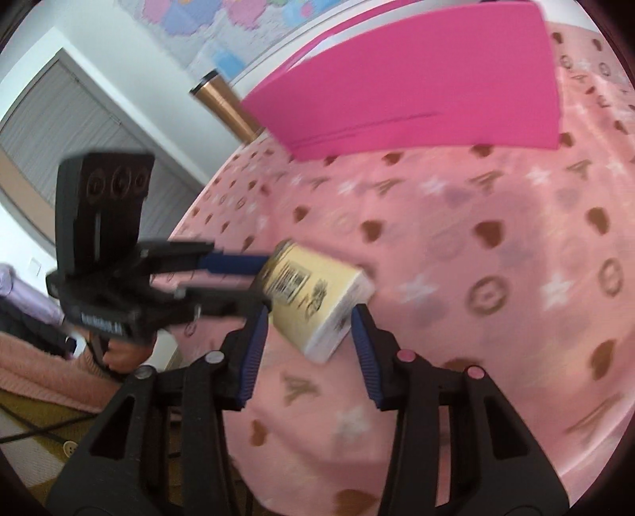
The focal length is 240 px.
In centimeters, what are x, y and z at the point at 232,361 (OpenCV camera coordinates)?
(-2.6, 3.8, 7.4)

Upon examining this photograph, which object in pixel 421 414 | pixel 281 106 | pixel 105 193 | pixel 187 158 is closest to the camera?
pixel 421 414

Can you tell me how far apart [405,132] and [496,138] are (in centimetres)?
7.7

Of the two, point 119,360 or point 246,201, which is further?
point 246,201

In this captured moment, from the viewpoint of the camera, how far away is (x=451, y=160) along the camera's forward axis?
150 mm

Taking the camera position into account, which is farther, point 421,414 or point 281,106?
point 281,106

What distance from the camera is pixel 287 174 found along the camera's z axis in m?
0.290

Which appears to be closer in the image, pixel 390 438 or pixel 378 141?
pixel 390 438

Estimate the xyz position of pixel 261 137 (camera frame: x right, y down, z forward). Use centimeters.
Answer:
(-10.0, -23.8, 47.7)

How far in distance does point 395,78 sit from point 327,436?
22.2cm

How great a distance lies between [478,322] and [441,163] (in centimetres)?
12.0

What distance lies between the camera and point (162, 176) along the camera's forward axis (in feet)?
4.072

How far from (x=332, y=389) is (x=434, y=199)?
13.1 cm

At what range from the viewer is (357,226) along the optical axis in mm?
172

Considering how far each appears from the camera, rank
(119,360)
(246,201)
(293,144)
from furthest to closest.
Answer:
(246,201) > (293,144) > (119,360)

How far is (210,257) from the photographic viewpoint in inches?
6.77

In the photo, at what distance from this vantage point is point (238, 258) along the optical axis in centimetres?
17.3

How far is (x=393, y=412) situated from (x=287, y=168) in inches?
11.28

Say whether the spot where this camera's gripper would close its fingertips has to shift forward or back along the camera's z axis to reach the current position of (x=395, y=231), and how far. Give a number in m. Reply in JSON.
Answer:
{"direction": "forward", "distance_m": 0.020}

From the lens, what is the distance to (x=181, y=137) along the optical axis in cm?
111.1

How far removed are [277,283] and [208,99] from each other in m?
0.488

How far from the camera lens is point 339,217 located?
18.8 centimetres

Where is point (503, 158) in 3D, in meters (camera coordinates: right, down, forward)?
(0.136, -0.063, 0.121)

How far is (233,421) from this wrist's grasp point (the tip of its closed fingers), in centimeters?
9.6

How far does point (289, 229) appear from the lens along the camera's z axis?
219mm

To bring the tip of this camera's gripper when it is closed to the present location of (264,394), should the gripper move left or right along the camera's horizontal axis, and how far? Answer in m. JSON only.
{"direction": "left", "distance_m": 0.029}

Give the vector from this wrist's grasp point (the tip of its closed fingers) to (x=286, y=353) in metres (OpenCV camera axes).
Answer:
(-0.015, 0.029, 0.015)
